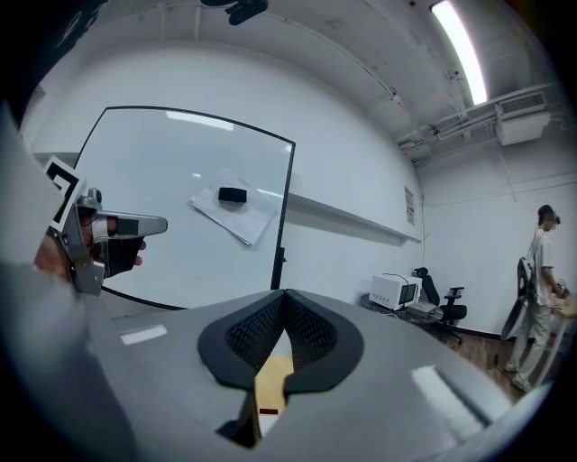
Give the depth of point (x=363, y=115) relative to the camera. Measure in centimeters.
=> Maybe 147.7 cm.
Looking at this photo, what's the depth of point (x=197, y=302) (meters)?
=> 0.458 m, roughly.
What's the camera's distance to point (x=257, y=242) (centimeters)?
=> 58.1 cm from the camera.
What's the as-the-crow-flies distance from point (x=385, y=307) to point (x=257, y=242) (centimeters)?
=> Looks like 122.9 cm.
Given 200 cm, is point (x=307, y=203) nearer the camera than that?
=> yep
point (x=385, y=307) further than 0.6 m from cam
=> yep
